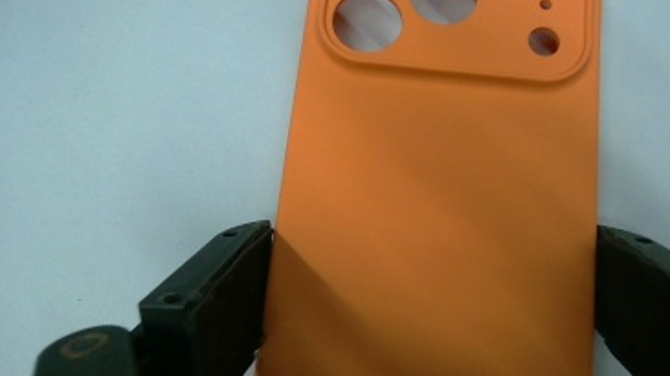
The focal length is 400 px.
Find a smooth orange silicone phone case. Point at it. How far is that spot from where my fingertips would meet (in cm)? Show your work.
Where the fingertips would meet: pixel (420, 237), depth: about 11.2 cm
Smooth orange silicone phone case: pixel (430, 299), depth: about 7.8 cm
Forward = object depth - fingertip depth = 7.8 - 11.2 = -3.4 cm
Right of the fingertips: about -0.1 cm
Down from the fingertips: about 1.0 cm
Distance = sqrt(forward^2 + right^2 + down^2) = sqrt((-3.4)^2 + (-0.1)^2 + 1.0^2) = 3.5 cm
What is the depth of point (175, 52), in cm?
11.2
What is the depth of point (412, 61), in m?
0.085
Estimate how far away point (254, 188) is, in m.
0.105
